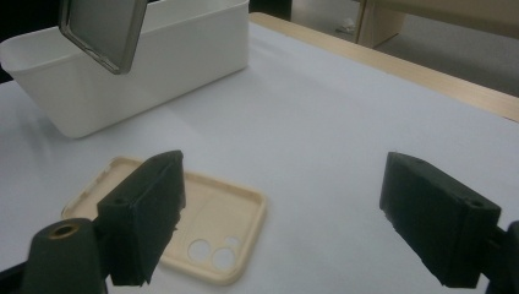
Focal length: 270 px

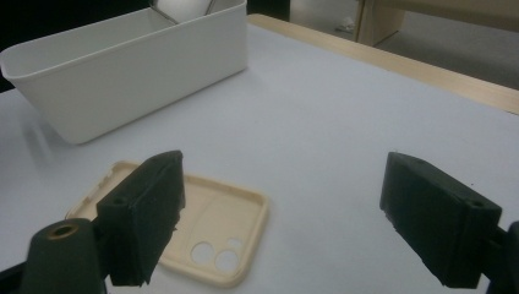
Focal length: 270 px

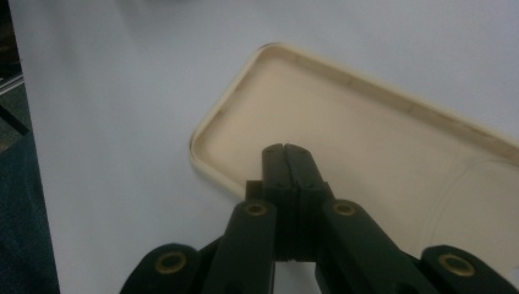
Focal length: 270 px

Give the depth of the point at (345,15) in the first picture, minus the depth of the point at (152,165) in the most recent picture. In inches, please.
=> 84.3in
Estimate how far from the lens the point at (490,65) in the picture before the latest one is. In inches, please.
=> 62.5in
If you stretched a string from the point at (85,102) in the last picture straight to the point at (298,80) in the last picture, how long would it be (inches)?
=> 4.9in
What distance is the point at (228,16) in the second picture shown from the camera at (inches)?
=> 13.0in
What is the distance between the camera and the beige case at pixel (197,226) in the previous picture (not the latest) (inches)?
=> 8.5in
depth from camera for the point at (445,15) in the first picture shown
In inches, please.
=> 52.7in
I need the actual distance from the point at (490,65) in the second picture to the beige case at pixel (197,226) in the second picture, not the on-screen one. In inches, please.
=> 81.4in
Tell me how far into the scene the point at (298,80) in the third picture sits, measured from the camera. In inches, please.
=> 5.5in
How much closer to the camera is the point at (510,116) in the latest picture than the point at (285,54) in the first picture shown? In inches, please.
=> 11.8in
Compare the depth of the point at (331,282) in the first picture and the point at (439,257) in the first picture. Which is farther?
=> The point at (331,282) in the first picture
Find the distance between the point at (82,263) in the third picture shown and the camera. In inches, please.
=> 4.9in
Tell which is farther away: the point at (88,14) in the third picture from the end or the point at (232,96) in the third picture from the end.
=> The point at (232,96) in the third picture from the end
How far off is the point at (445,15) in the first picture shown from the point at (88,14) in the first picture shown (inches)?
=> 65.4in
